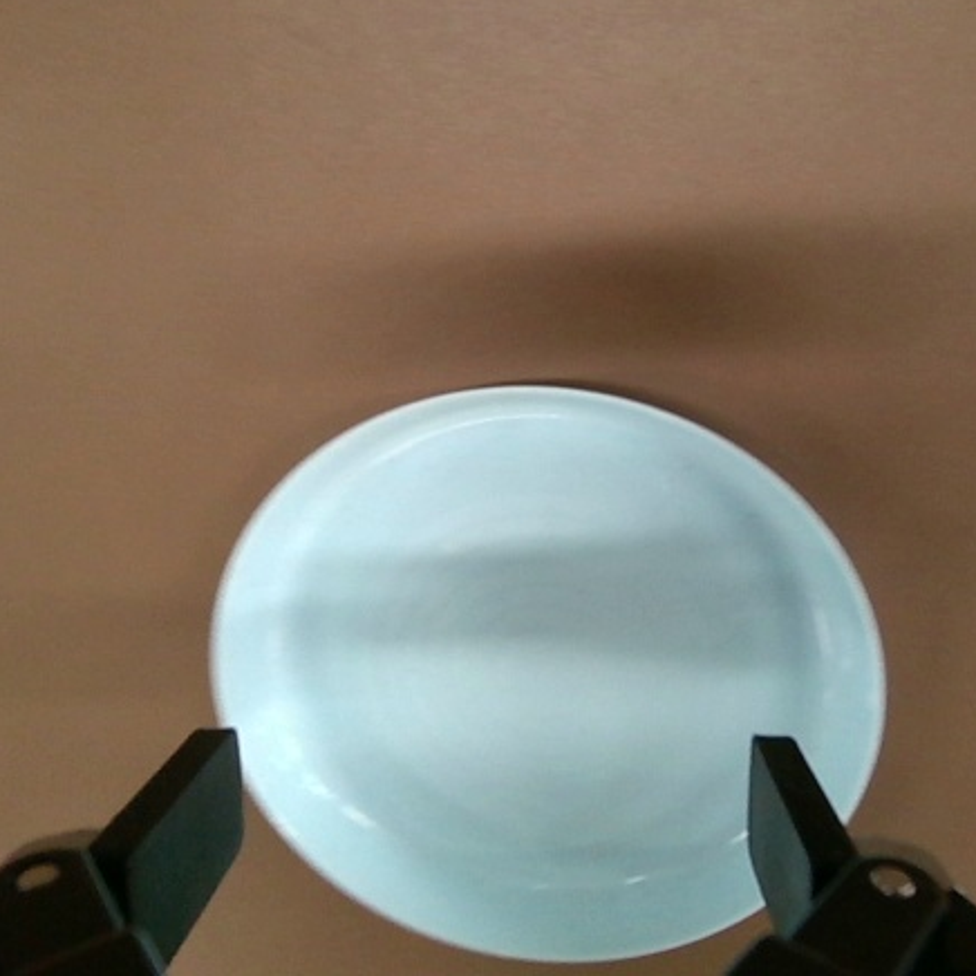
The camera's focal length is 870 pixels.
Euclidean distance to the pale blue plate at <518, 616> from fingertips ... 8.6cm
